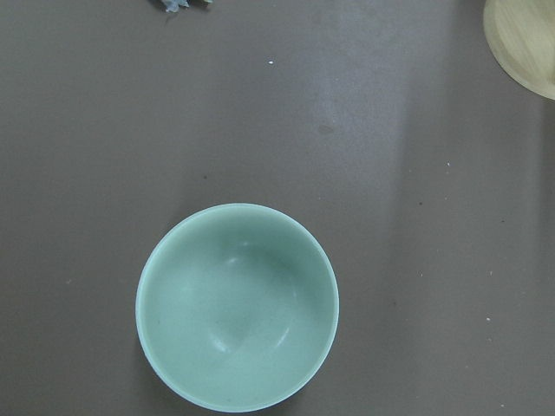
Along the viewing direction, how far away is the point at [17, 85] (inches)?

14.1in

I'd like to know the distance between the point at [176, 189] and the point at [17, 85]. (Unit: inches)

6.9in

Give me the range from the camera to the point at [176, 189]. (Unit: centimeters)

33.9cm

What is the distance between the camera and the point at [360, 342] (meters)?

0.315m

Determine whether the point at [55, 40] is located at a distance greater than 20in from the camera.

Nope

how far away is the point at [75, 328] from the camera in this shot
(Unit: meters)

0.315m

